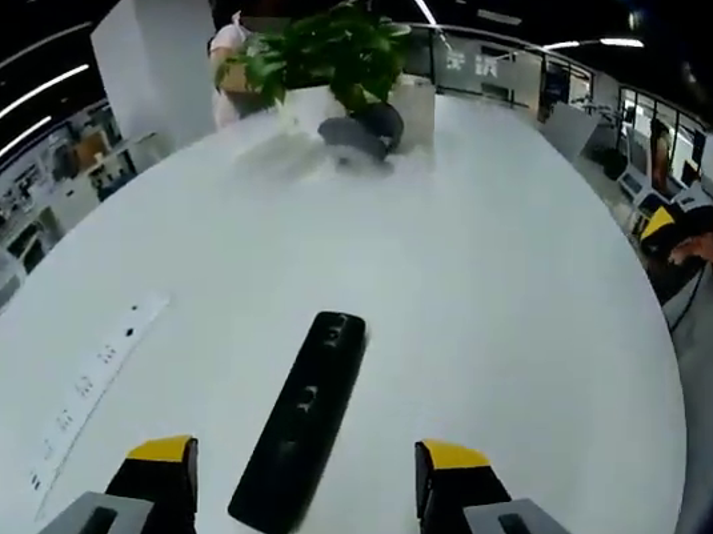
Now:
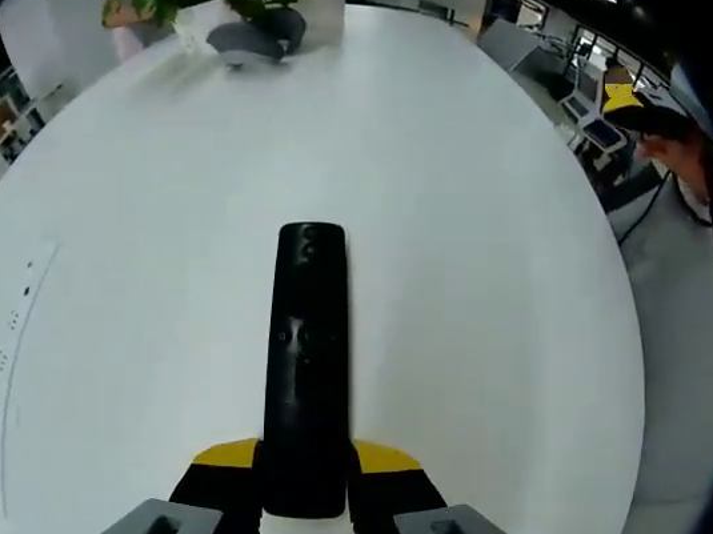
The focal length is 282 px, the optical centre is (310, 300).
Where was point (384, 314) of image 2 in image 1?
[479, 415]
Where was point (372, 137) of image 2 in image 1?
[470, 247]
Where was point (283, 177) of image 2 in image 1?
[396, 282]
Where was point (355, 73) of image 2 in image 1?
[447, 175]
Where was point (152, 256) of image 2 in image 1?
[272, 337]
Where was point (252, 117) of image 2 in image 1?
[362, 215]
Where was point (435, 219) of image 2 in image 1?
[522, 329]
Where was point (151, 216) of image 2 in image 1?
[269, 298]
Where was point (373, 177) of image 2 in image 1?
[473, 288]
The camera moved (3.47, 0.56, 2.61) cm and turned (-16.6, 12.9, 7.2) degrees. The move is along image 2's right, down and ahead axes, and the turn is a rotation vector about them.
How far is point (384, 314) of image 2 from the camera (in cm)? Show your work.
Match in image 1: (479, 415)
Lens distortion: too large to triangulate
Depth by eye: about 15.2 cm
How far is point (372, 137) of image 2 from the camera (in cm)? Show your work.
Match in image 1: (470, 247)
Lens distortion: too large to triangulate
Depth by eye: about 21.5 cm
